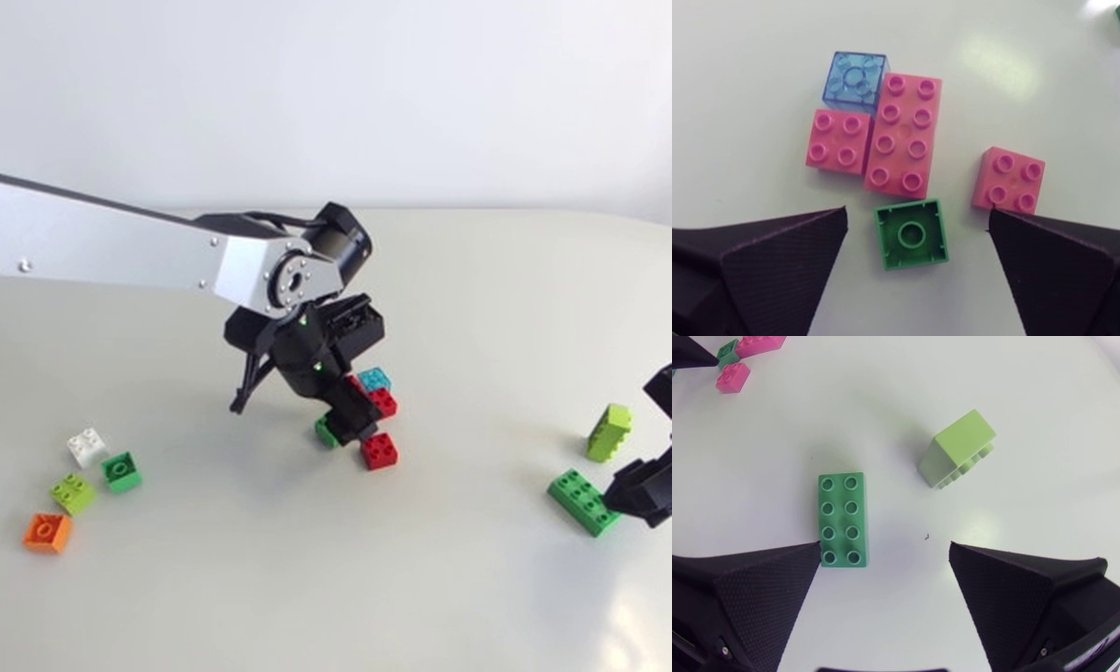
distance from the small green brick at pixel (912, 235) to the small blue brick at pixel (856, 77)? 3.5 inches
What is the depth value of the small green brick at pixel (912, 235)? 5.1 inches
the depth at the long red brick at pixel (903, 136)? 5.2 inches
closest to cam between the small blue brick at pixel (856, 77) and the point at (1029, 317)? The point at (1029, 317)
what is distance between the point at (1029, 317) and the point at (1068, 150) 4.3 inches
